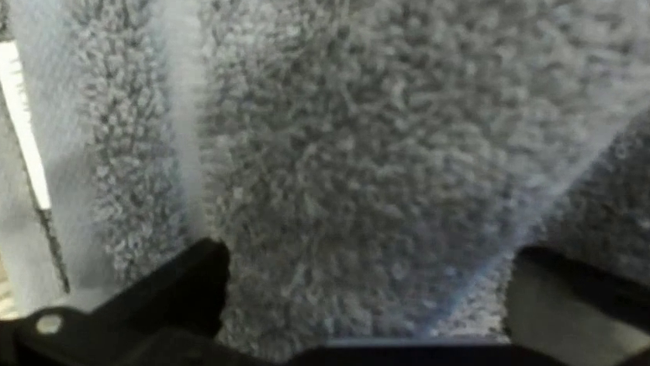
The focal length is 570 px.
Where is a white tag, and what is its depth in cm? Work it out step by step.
Pixel: (4, 49)
Endpoints: (2, 43), (48, 209)
Apparent size = √((48 - 2)² + (209 - 43)²) = 172 px
Actual size ≈ 4.2 cm
Depth = focal length × actual size / apparent size = 570 × 4.2 / 172 = 13.9 cm
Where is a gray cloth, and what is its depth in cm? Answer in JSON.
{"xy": [383, 72], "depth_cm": 11.7}
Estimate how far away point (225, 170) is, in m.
0.136
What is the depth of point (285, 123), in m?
0.127
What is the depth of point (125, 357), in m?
0.088
